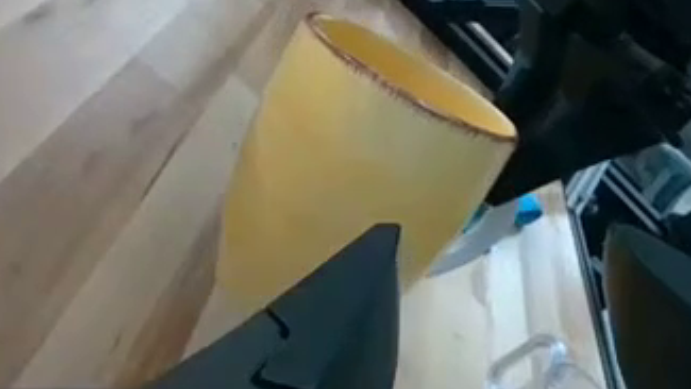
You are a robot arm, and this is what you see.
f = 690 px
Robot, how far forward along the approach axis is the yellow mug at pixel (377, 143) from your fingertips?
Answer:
Approximately 10.5 cm.
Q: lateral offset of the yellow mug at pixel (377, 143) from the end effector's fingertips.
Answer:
3.4 cm left, more or less.
